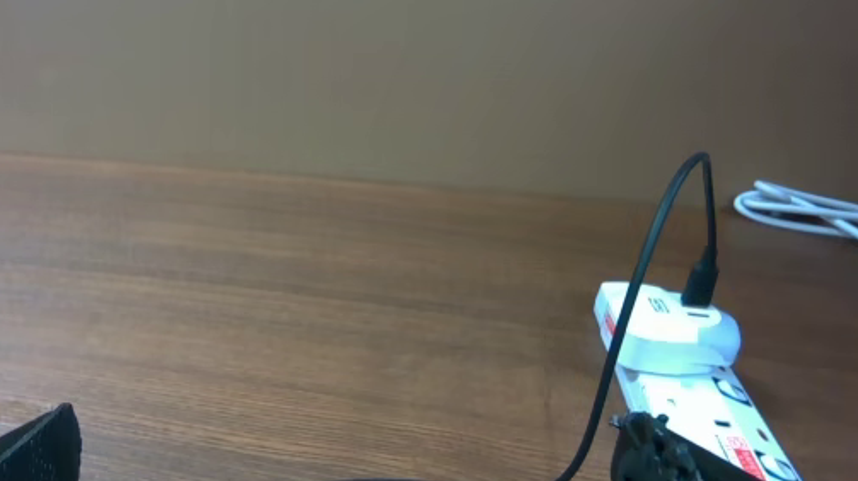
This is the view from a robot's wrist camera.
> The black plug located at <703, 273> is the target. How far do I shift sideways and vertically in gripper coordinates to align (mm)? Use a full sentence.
It's 205 mm right and 80 mm down in the gripper's frame.
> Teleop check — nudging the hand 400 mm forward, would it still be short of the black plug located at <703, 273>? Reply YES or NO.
NO
